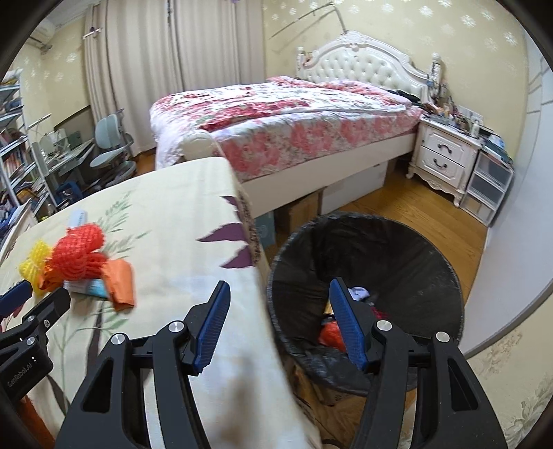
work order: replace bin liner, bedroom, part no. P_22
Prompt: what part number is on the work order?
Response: P_22

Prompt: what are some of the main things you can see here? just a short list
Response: bed, table, trash bin, nightstand, office chair, curtains

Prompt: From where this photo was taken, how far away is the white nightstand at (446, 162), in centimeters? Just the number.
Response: 116.5

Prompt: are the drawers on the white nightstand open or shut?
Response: shut

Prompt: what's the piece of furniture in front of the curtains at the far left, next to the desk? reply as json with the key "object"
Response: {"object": "office chair"}

